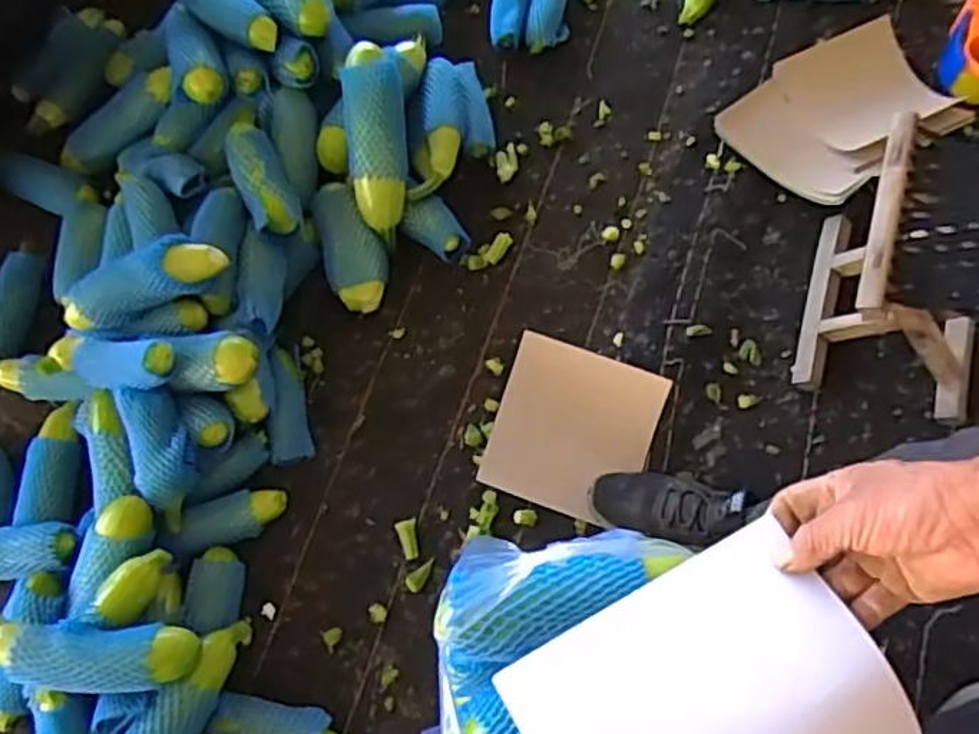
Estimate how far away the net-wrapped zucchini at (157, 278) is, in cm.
103.8
